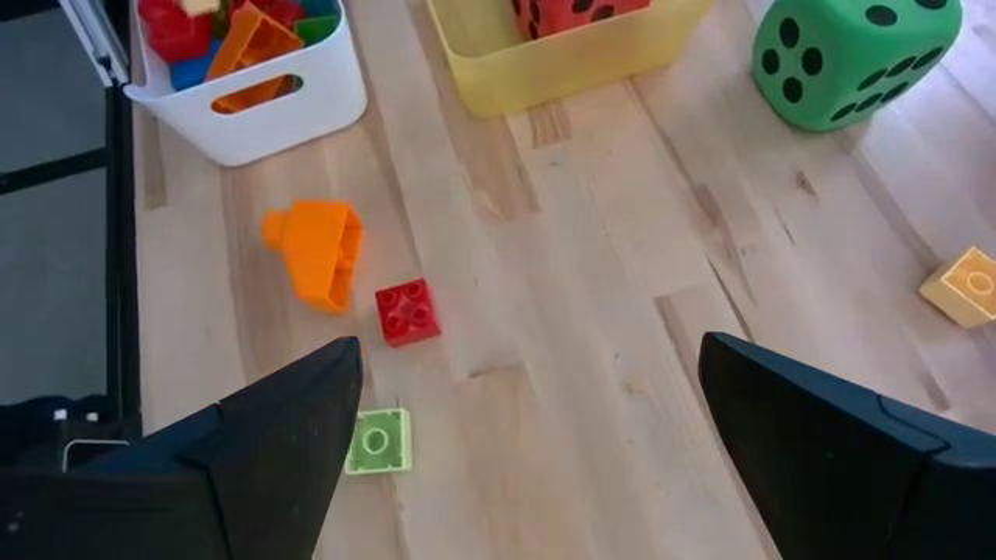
Were the photo reflected across its horizontal midline, where would the orange block @ (313, 232) end up, right or left?
Left

Would moving the gripper left in the camera's view bring it closer to the yellow block @ (959, 288)?
No

Which way should the gripper drift, left or right, to steer clear of the green die @ (845, 53)?
Left

Cropping away the half of the image without the yellow block @ (959, 288), which half would be kept, left or right?
Right

Turn the image a quarter turn counterclockwise. Which of the red block @ (410, 325) or the orange block @ (313, 232) would then be further left?
The orange block

In the camera's image, would moving the green die @ (845, 53) straight to the right head it toward the red block @ (410, 325)?
No

